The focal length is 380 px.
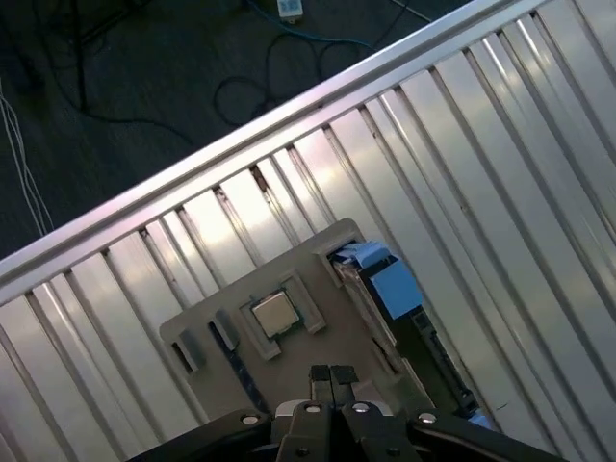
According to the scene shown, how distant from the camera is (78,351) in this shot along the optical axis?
1.158ft

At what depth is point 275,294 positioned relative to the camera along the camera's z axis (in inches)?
13.48

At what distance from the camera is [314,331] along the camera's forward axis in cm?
34.3

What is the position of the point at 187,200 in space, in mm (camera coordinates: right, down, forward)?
(-113, -34, 363)

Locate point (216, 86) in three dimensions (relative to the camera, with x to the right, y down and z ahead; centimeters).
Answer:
(-28.8, -48.0, 121.1)

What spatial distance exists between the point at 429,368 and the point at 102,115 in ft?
4.261

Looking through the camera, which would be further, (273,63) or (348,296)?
(273,63)

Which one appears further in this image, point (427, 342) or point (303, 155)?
point (303, 155)

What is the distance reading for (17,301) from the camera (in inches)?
13.84

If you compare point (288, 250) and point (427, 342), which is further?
point (288, 250)

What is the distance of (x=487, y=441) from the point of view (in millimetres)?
100

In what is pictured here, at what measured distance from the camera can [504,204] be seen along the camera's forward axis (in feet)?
1.220

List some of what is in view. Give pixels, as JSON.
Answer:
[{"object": "tray", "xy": [318, 254]}]

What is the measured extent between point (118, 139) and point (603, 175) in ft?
4.050

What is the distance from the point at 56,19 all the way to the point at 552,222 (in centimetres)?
147.9

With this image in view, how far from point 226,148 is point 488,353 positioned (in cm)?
32.0

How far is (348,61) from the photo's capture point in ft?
4.053

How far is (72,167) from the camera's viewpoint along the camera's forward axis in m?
1.192
